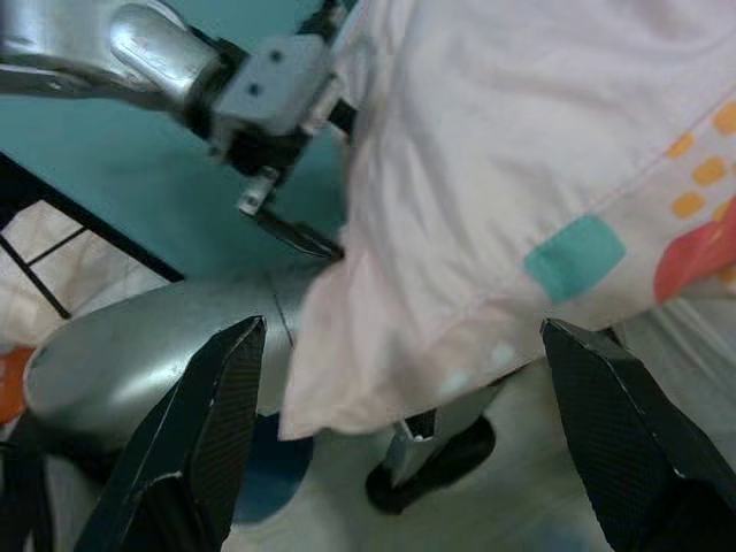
**distance from camera to the surface at x=365, y=85?
A. 107 cm
B. 29 cm
C. 204 cm
D. 56 cm**
B.

**distance from camera to the surface at x=35, y=355?
A. 28 cm
B. 20 cm**
A.

**distance from camera to the surface at x=342, y=269?
A. 45 cm
B. 25 cm
C. 81 cm
D. 14 cm**
B.

**distance from camera to the surface at x=178, y=390?
A. 8 cm
B. 4 cm
C. 18 cm**
A.

